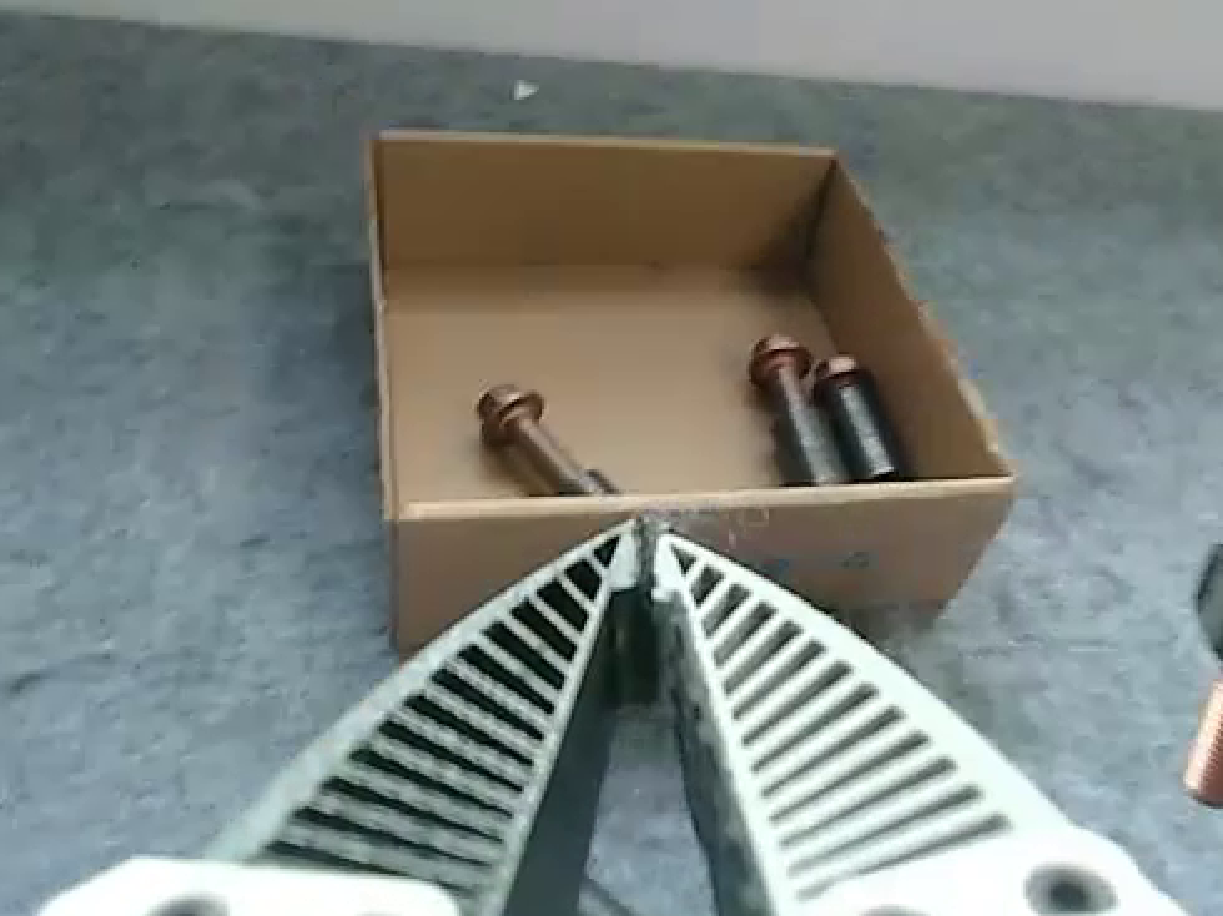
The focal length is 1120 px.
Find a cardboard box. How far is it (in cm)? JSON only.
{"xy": [600, 273], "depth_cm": 39.4}
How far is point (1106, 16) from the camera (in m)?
0.533
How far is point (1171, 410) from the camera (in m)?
0.397
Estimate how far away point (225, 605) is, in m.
0.280
